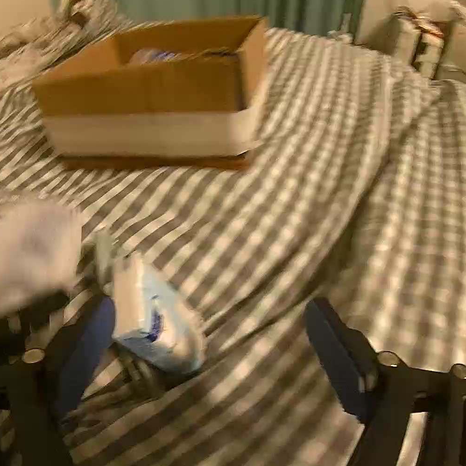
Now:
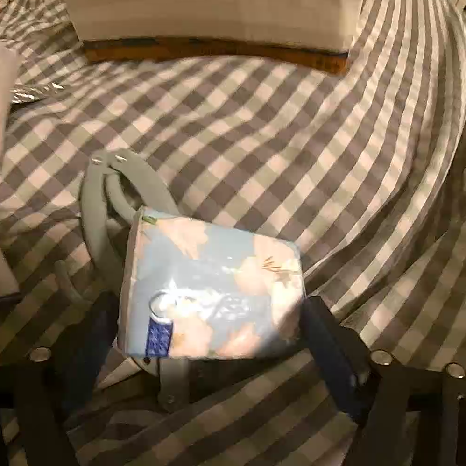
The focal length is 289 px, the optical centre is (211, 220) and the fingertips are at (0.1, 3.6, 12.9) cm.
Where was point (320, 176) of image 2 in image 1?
[217, 255]
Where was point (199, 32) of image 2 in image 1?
[138, 152]
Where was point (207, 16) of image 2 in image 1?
[141, 141]
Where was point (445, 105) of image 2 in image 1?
[346, 171]
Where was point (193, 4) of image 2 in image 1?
[131, 133]
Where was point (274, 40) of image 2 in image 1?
[188, 154]
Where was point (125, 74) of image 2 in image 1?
[90, 186]
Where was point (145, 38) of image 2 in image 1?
[102, 156]
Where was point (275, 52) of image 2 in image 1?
[194, 160]
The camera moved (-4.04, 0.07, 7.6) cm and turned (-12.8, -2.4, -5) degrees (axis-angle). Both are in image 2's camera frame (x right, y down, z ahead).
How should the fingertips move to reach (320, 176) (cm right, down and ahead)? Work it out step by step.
Match in image 1: (217, 255)
Lens distortion: small
With the camera's turn undone = (217, 255) rotated by (12.8, 2.4, 5) degrees = (229, 191)
Shift in x = 229 - 320 = -91 px
Pixels from centre = 229 - 211 = 18 px
Depth = (focal length × move right - pixels from centre × move ahead) / shift = (289 × (-4.04) - 18 × 7.6) / (-91) = (-1167.56 - 136.8) / (-91) = -1304.36 / (-91) = 14.3 cm
Right of the camera ≈ 5.8 cm
Down from the camera ≈ -2.4 cm
From the fingertips = (right, down, depth) - fingertips = (5.8, -2.4, 14.3) - (0.1, 3.6, 12.9) = (5.7, -6.0, 1.4) cm
If I closed now, would that point be between the fingertips? no
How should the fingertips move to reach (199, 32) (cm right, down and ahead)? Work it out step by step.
Match in image 1: (138, 152)
Lens distortion: noticeable, but triangulation still works here
With the camera's turn undone = (138, 152) rotated by (12.8, 2.4, 5) degrees = (155, 74)
Shift in x = 155 - 199 = -44 px
Pixels from centre = 155 - 211 = -56 px
Depth = (focal length × move right - pixels from centre × move ahead) / shift = (289 × (-4.04) - (-56) × 7.6) / (-44) = (-1167.56 - (-425.6)) / (-44) = -741.96 / (-44) = 16.9 cm
Right of the camera ≈ -0.8 cm
Down from the camera ≈ -13.0 cm
From the fingertips = (right, down, depth) - fingertips = (-0.8, -13.0, 16.9) - (0.1, 3.6, 12.9) = (-0.9, -16.6, 4.0) cm
If I closed now, would that point be between the fingertips? no
